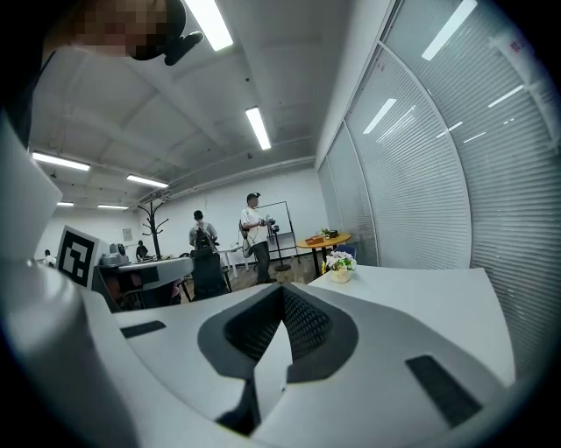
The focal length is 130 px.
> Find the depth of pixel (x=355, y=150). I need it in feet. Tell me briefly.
It's about 4.9 ft away.
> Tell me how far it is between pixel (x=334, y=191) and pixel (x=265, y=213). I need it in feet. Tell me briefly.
The distance is about 7.2 ft.
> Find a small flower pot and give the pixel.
(x=340, y=268)
